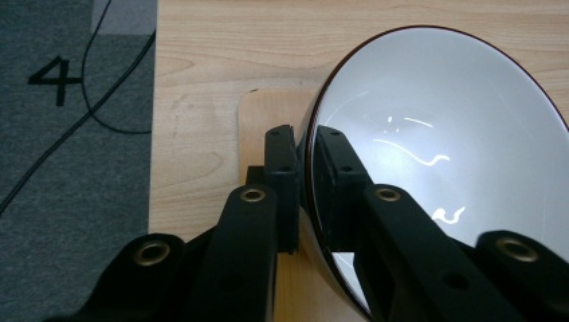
What is the distance between the camera and the spot at [205, 91], in cm? Roughly is fine. around 18 centimeters
Point to a bowl, then give the depth in cm. Not visible? Then just say "not visible". [443, 134], 17 centimeters
